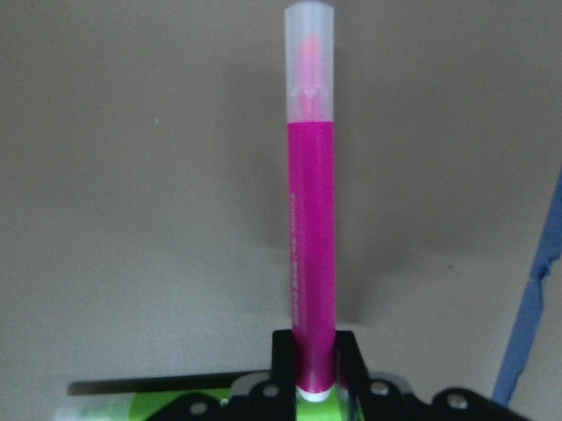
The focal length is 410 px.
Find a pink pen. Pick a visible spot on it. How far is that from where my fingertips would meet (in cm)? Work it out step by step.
Where the fingertips would meet: pixel (312, 357), depth ≈ 16.0 cm
Pink pen: pixel (309, 19), depth ≈ 12.6 cm
Ahead = object depth − fingertip depth = 12.6 − 16.0 = -3.4 cm
Right of the fingertips ≈ -0.3 cm
Down from the fingertips ≈ -11.7 cm
Total distance = √(ahead² + right² + down²) = √((-3.4)² + (-0.3)² + (-11.7)²) = 12.2 cm
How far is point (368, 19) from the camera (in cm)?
14.3
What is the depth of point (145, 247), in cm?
16.8
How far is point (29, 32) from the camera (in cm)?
15.1
